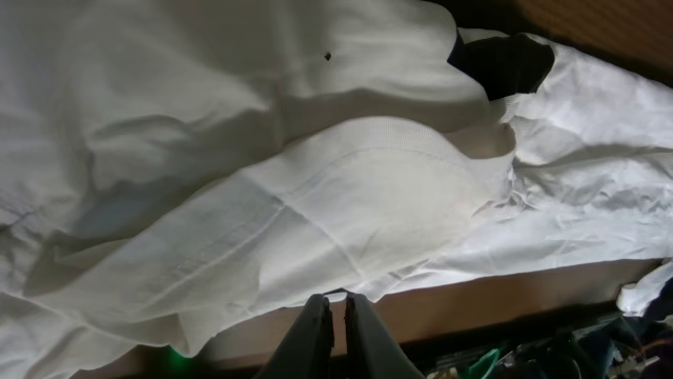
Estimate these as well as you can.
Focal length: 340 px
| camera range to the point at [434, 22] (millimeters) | 115 |
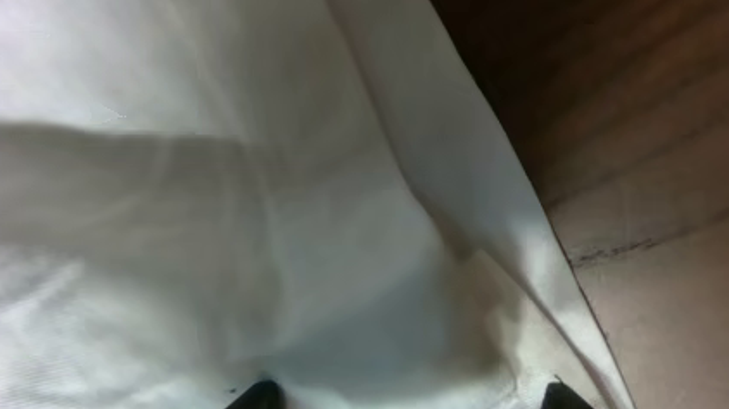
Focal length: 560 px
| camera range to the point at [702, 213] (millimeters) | 98 |
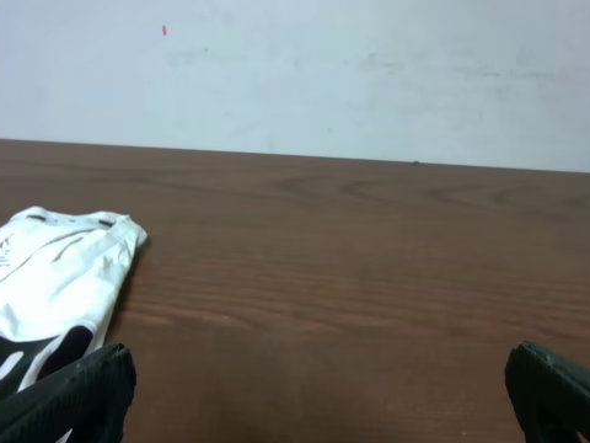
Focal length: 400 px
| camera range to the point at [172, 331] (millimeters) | 315 |
